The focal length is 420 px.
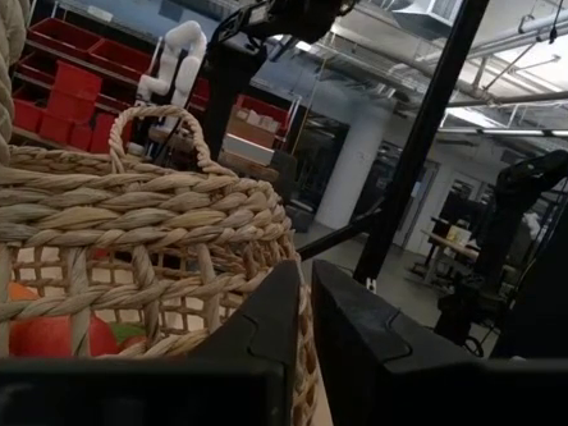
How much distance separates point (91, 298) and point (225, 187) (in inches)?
3.13

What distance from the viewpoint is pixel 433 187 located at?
505.5 cm

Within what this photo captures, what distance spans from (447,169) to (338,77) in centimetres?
173.8

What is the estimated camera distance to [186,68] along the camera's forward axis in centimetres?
252.5

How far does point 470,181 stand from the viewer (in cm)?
503.4

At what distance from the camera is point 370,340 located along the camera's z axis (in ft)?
0.219

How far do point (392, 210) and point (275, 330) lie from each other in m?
0.761

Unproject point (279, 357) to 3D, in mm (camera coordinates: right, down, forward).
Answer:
(-1, 21, 60)

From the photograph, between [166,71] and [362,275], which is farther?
[166,71]

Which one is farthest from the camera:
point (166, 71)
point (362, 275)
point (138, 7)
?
point (138, 7)

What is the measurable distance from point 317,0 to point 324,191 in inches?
185.58

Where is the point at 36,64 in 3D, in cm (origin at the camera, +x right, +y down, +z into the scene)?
(-277.5, -166.2, 451.7)

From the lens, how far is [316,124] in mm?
5073

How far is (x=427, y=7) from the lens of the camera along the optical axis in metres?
3.689

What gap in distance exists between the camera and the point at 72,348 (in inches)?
5.67

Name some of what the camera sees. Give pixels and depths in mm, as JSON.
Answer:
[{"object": "basket", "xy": [79, 233], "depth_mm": 154}]

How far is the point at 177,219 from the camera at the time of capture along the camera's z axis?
0.574 feet

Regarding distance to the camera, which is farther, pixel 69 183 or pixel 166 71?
pixel 166 71
